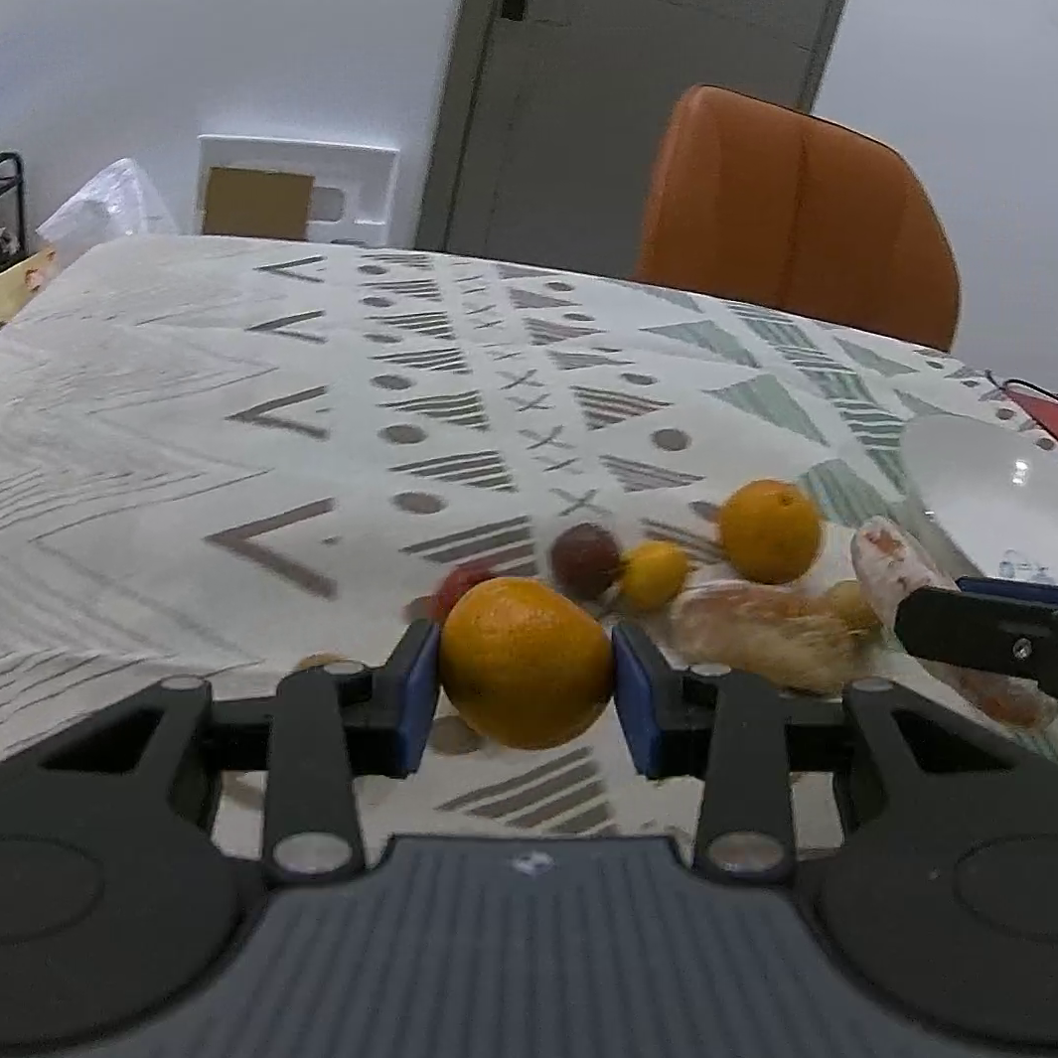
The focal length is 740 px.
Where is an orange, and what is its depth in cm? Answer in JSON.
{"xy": [525, 661], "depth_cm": 13.1}
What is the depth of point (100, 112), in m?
1.330
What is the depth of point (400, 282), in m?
0.439
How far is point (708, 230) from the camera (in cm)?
71.1
